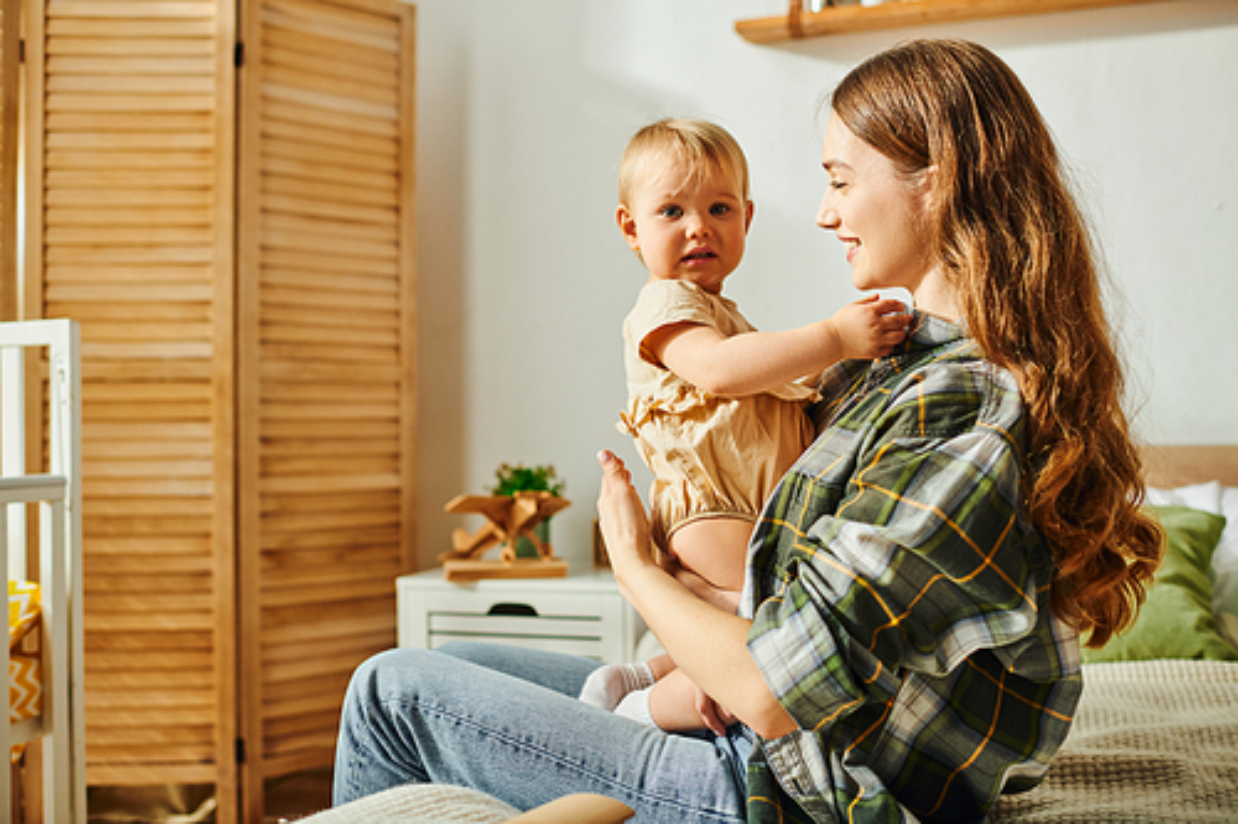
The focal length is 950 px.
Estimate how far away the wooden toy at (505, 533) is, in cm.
242.0
